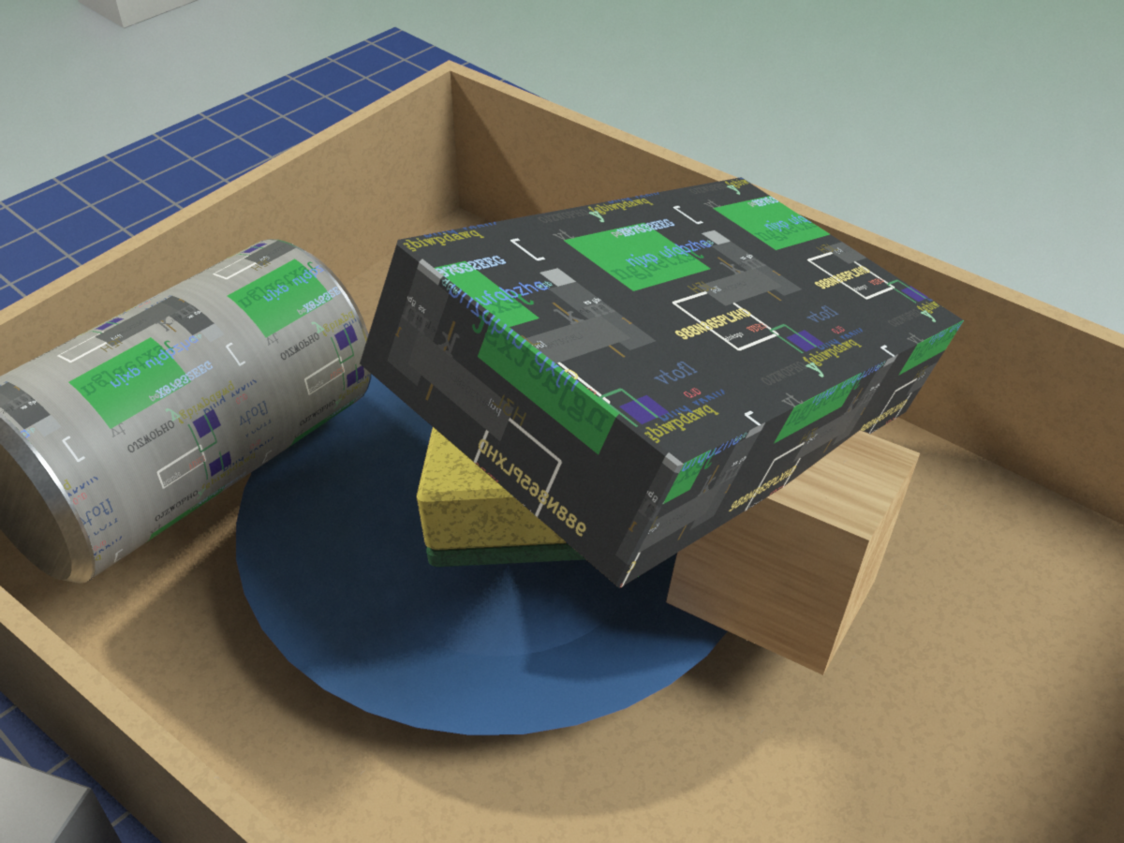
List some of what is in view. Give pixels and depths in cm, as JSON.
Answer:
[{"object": "box", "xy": [649, 358], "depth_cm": 28.6}, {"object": "can", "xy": [172, 405], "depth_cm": 35.5}]

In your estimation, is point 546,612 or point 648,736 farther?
point 546,612

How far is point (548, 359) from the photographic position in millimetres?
269

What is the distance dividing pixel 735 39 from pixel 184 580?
228.3cm

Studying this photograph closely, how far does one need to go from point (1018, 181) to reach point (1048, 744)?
1920mm

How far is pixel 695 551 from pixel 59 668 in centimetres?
17.7

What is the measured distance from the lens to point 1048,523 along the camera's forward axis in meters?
0.430

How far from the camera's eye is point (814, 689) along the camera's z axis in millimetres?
379

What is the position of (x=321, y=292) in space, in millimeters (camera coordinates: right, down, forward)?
(-80, -43, 394)

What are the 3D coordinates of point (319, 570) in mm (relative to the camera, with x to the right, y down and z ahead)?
(-82, 51, 400)

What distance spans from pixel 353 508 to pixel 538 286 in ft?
0.528

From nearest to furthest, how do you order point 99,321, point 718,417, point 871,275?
point 718,417, point 871,275, point 99,321

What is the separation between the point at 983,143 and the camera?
2180 millimetres

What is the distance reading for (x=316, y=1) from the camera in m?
2.593

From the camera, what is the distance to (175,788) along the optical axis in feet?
0.935

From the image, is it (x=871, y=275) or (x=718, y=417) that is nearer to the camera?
(x=718, y=417)

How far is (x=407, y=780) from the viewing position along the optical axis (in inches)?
14.03

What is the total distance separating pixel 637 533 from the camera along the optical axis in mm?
265
